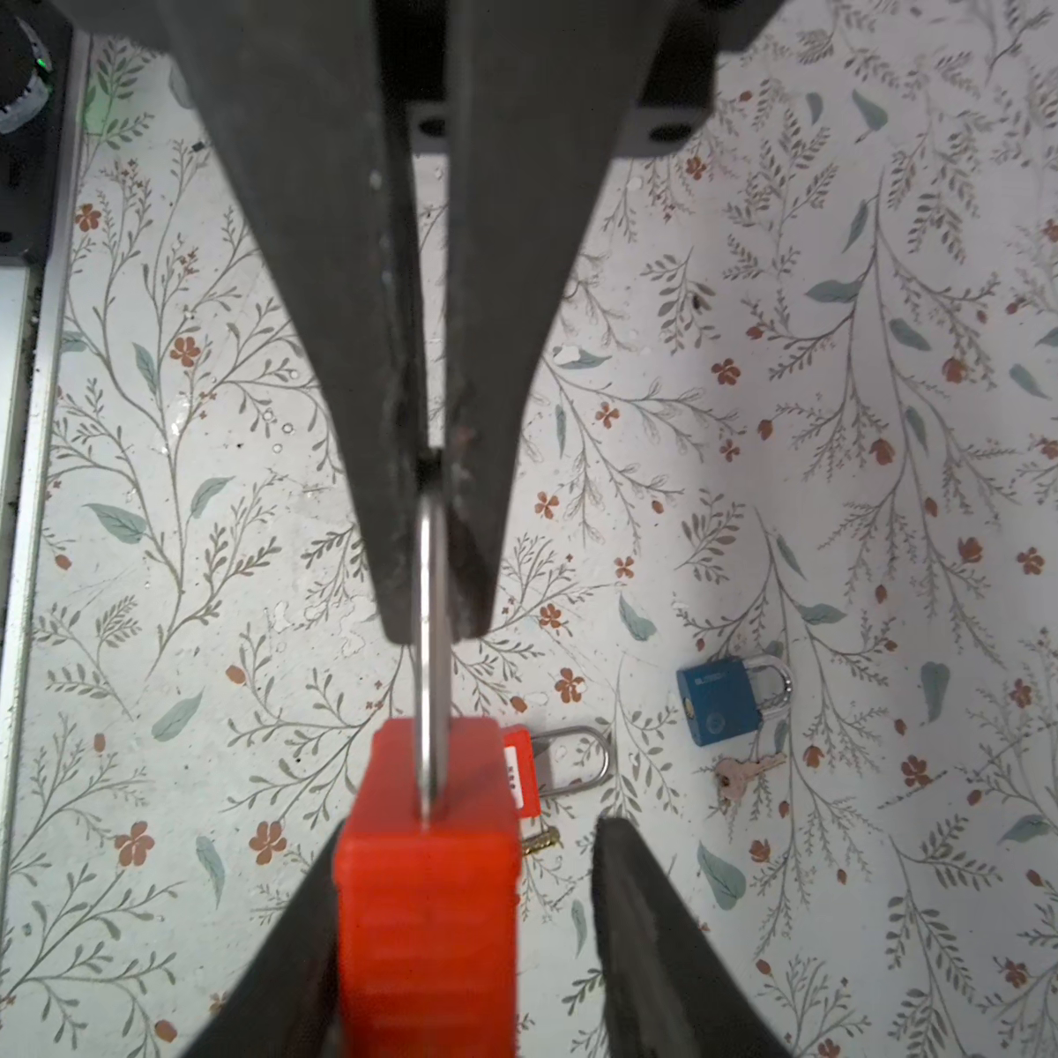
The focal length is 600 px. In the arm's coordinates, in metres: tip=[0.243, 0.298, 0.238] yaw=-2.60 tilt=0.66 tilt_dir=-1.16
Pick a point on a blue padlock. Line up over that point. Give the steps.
Blue padlock: at (719, 703)
Spot straight below the gripper: (481, 850)
Error right in the image ≈ 0.146 m
Error up in the image ≈ -0.003 m
Image right, in the arm's axes = (cos(yaw), sin(yaw)) = (cos(-2.60), sin(-2.60)) = (-0.857, -0.516)
Image up, in the arm's axes = (-sin(yaw), cos(yaw)) = (0.516, -0.857)
Move = error right × image right + error up × image up = 0.146 × (-0.857, -0.516) + (-0.003) × (0.516, -0.857) = (-0.127, -0.073) m
Target = tip + move = (0.243, 0.298) + (-0.127, -0.073) = (0.116, 0.225) m
Distance to move = √((-0.127)² + (-0.073)²) = 0.146 m
Lined up before the move (within 0.02 m)? 0.146 ≥ 0.02, so no
